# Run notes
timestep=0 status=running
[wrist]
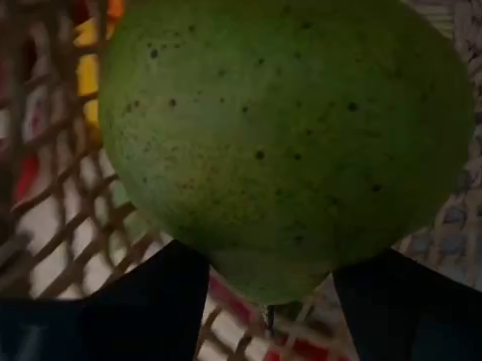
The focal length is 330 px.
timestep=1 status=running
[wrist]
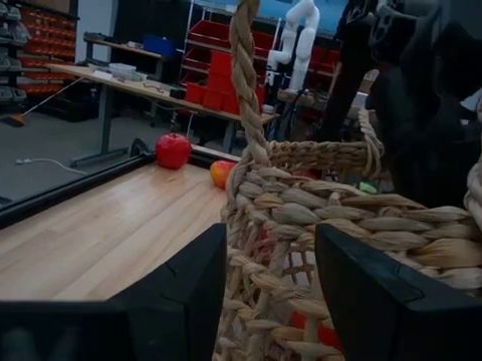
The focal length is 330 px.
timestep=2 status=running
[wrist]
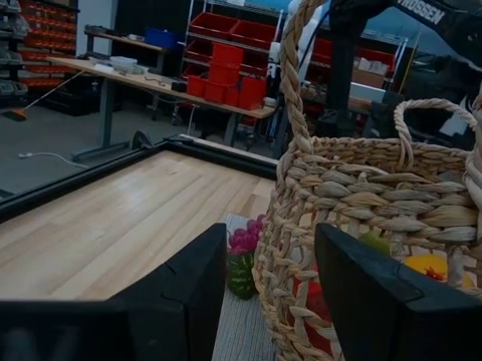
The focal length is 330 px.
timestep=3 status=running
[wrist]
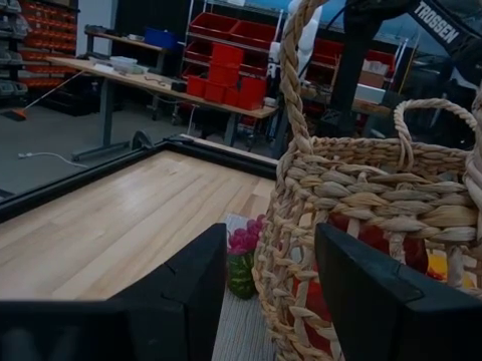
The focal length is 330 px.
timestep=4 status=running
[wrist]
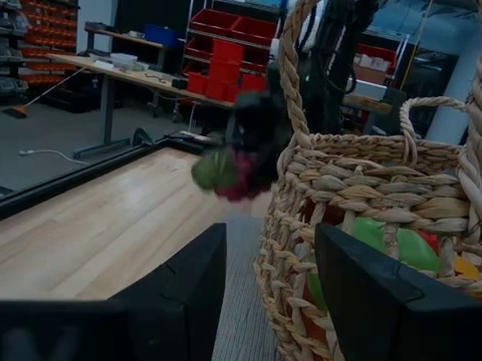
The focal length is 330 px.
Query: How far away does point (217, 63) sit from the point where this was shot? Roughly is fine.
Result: 88 inches
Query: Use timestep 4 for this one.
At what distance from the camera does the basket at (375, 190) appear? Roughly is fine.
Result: 7 inches
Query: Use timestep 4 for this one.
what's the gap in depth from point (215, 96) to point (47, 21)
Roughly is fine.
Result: 73 inches
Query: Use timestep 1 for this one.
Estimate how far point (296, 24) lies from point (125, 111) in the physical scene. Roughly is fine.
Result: 98 inches
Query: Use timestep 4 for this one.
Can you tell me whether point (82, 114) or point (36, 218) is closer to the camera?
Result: Point (36, 218)
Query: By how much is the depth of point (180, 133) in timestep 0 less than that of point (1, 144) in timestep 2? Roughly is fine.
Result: 107 inches
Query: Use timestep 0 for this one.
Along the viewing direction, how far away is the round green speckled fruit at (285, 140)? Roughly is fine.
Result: 2 inches
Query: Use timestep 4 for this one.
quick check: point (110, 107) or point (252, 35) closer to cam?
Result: Point (110, 107)
